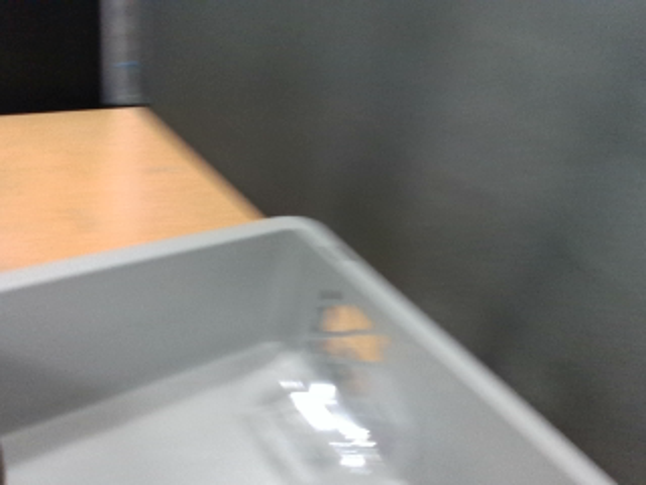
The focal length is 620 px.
The surface at [334, 138] has a depth from the camera of 0.647 meters.
The surface at [342, 110] is at a depth of 0.628 meters.
The z-distance from the camera to the surface at [422, 358] is 0.408 meters.
Of the surface at [513, 411] and the surface at [321, 312], the more remote from the camera is the surface at [321, 312].
Along the camera's viewing axis, the surface at [299, 255] is 0.489 meters out.
From the viewpoint of this photo, the surface at [580, 235] is 0.470 meters away.
